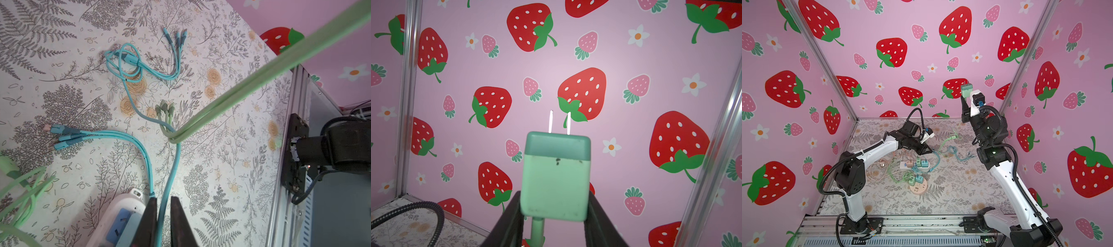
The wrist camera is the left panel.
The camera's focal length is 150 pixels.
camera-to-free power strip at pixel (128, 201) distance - 191 mm
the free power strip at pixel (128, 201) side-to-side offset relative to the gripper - Left: 43 mm
